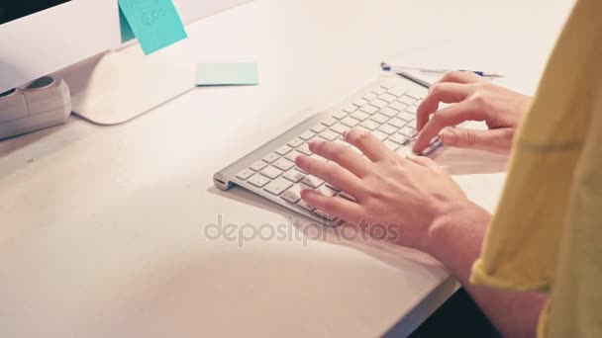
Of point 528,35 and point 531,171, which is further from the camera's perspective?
point 528,35

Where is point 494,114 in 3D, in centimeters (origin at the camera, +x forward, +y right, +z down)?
(77, 23, -7)

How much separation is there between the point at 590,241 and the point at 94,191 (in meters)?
0.52

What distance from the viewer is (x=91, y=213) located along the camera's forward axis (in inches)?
26.5

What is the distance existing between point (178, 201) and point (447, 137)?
0.31 meters

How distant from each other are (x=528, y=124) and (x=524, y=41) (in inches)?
27.1

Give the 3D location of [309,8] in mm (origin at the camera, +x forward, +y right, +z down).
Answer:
(1136, 15, -285)

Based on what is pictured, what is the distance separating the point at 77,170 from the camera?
741mm

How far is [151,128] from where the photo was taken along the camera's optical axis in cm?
82

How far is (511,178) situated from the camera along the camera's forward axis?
1.29 ft

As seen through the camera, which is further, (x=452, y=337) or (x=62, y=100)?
(x=452, y=337)

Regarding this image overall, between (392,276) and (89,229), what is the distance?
0.31 m

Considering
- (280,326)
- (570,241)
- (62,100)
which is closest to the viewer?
(570,241)

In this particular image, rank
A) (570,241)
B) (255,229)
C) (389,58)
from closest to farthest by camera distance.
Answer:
(570,241) → (255,229) → (389,58)

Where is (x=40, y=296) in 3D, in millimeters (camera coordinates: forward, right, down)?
(575, -234, 115)

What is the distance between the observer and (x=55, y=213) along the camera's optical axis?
672 mm

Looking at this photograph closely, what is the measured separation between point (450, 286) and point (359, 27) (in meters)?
0.59

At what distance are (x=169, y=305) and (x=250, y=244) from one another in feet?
0.34

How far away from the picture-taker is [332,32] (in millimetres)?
1055

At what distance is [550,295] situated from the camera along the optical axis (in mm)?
411

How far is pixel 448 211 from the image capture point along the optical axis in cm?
62

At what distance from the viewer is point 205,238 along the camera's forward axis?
633 millimetres

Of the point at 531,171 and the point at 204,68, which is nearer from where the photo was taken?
the point at 531,171
